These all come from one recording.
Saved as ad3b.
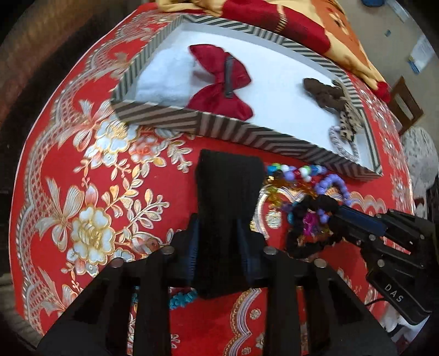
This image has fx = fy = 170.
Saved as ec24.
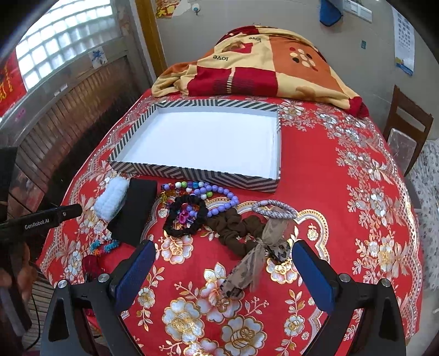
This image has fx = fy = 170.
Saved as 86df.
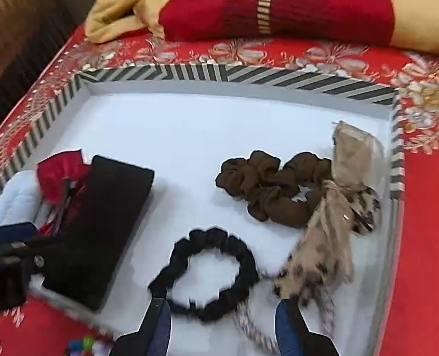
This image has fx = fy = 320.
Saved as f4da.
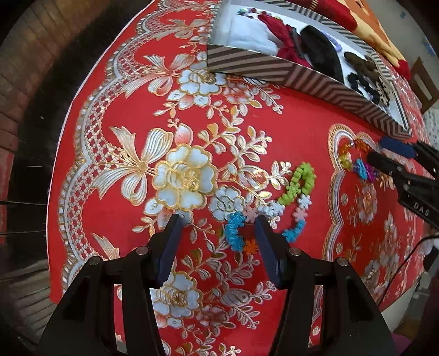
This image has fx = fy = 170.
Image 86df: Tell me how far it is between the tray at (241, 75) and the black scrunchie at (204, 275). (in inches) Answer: 6.8
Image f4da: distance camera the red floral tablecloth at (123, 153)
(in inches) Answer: 5.3
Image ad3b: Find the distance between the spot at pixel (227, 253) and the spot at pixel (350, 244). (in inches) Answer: 6.8
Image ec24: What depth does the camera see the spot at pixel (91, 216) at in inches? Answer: 10.4
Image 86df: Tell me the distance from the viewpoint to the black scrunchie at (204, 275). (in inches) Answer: 7.9
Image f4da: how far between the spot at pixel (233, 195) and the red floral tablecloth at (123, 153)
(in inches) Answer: 4.0
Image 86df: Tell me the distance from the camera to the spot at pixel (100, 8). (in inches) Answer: 17.3
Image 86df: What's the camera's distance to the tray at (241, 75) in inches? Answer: 10.7
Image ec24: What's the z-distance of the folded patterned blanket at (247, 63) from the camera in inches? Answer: 16.8
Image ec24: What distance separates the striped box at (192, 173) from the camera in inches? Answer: 10.0
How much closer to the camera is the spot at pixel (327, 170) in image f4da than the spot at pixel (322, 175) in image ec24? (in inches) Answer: 5.0
